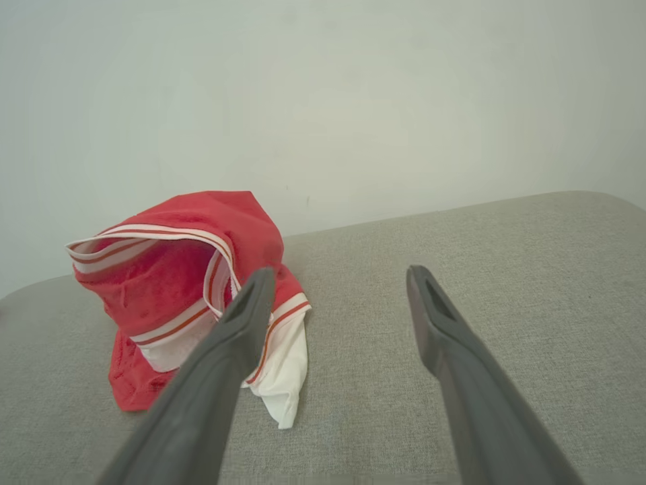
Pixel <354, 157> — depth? 62.6 centimeters
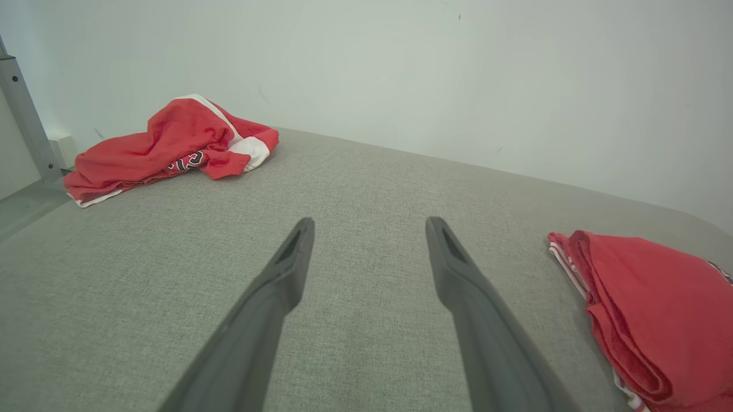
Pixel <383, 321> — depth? 21.2 centimeters
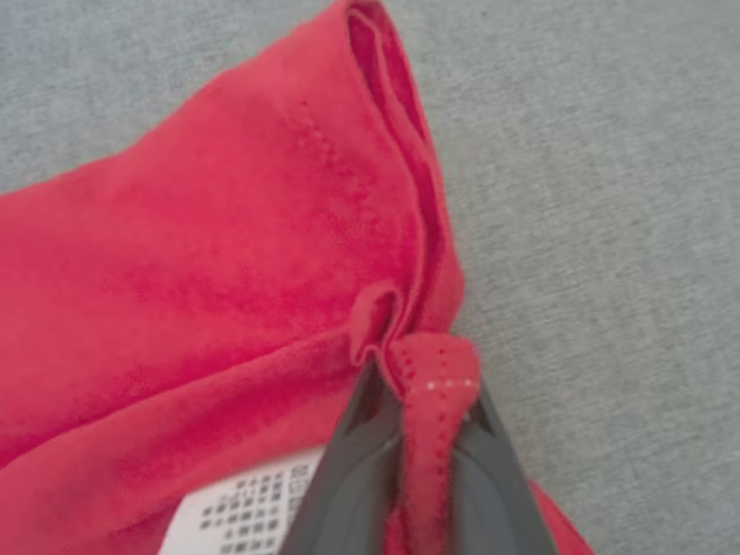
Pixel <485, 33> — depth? 17.0 centimeters
